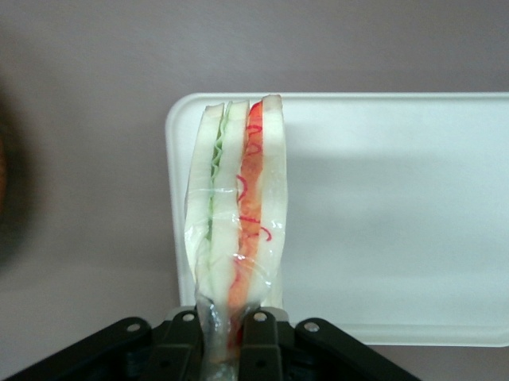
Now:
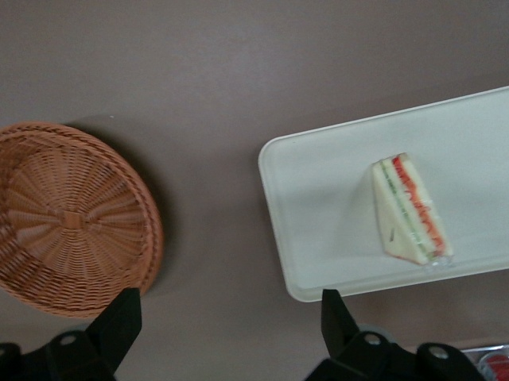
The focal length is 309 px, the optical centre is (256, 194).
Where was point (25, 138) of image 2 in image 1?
out of view
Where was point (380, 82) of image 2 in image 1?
[370, 47]
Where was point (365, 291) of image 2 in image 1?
hidden
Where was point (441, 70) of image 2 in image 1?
[458, 49]
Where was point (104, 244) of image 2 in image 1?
out of view
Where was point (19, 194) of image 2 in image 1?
out of view
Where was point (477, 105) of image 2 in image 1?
[496, 114]
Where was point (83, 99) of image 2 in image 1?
out of view
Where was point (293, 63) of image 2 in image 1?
out of view
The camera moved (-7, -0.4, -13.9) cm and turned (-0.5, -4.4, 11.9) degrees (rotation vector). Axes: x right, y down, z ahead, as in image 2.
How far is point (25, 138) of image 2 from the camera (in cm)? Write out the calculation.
Same point in image 1: out of view, so can't triangulate
Depth ≈ 39.4 cm
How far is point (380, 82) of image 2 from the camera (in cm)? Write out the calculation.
Same point in image 1: (370, 47)
Lens distortion: small
With the camera's turn undone = (370, 47) rotated by (0.5, 4.4, -11.9) degrees = (364, 16)
Parallax in y = 16 − 82 = -66 px
Pixels from centre = 16 − 194 = -178 px
Depth = (focal length × move down − pixels from centre × move ahead) ÷ parallax = (309 × (-0.4) − (-178) × (-13.9)) ÷ (-66) = (-123.6 − 2474.2) ÷ (-66) = -2597.8 ÷ (-66) = 39.4 cm
